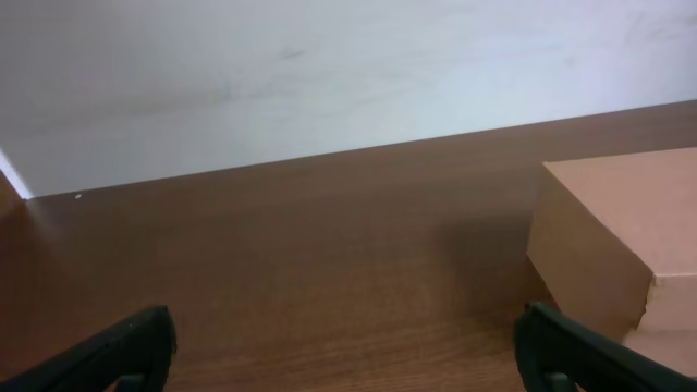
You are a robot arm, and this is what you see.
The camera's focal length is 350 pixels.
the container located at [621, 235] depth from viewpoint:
8in
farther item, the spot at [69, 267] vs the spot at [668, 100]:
the spot at [668, 100]
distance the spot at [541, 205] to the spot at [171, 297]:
14in
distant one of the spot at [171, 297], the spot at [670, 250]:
the spot at [171, 297]
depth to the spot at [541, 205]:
12in
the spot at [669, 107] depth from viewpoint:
24in
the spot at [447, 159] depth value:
22in
